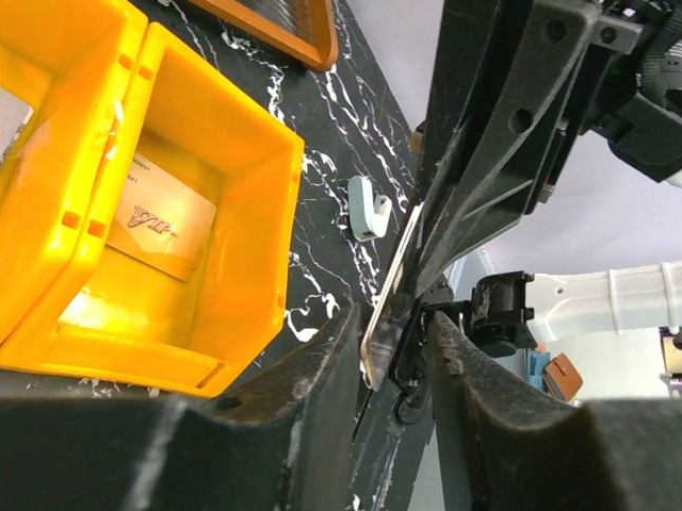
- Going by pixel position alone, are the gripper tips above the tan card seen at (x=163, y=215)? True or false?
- False.
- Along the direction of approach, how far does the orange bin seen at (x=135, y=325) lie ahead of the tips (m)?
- 0.066 meters.
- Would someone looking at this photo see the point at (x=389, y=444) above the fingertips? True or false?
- False.
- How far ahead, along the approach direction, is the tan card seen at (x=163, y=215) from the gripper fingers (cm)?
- 13.7 centimeters.
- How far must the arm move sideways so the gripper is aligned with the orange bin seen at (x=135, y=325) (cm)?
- 15.9 centimeters left.
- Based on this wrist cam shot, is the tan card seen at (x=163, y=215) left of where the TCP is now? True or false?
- True.
